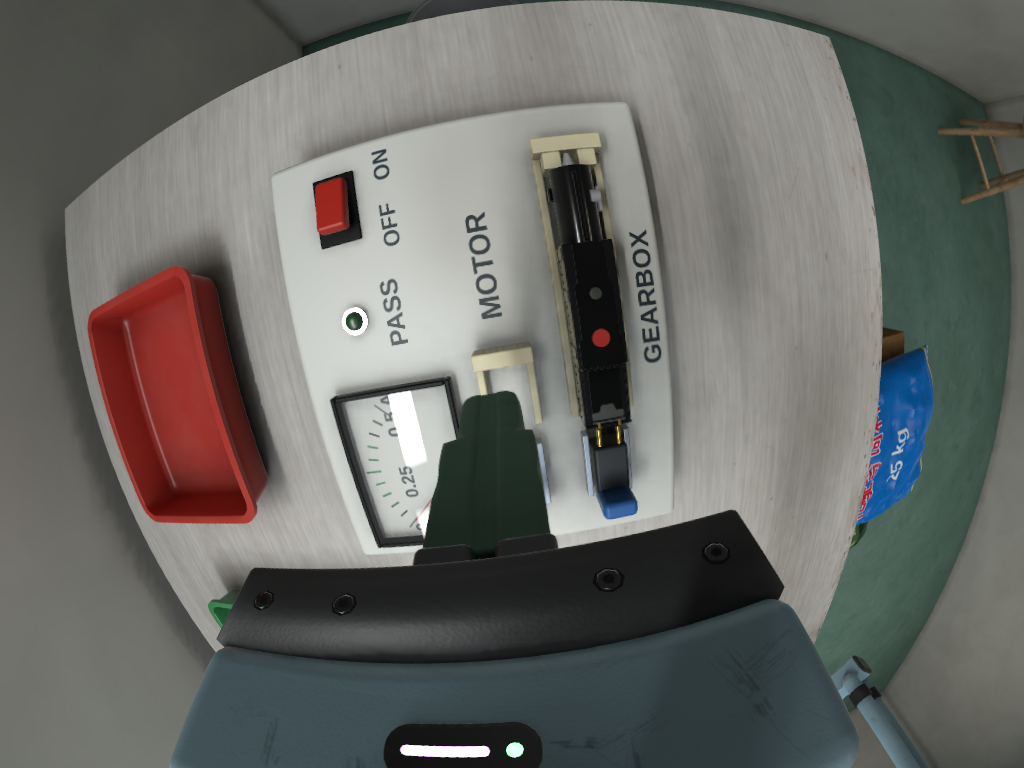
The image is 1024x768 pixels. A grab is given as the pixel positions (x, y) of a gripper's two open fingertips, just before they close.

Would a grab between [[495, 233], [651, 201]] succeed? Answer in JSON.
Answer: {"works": true}

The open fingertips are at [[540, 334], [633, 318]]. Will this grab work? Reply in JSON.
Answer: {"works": true}

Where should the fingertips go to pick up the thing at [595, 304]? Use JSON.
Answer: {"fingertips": [[530, 286], [630, 272]]}

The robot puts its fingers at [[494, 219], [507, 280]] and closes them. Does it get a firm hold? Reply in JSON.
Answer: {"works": false, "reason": "misses"}

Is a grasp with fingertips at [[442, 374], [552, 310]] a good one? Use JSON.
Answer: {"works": false, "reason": "blocked"}

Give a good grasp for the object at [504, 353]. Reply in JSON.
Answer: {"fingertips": [[498, 323], [508, 383]]}

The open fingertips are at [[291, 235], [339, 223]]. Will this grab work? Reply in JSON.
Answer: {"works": false, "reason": "finger_hits_object"}

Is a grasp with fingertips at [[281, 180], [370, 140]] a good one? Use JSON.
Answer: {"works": false, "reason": "misses"}

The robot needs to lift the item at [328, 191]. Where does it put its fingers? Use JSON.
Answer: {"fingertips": [[304, 217], [370, 198]]}

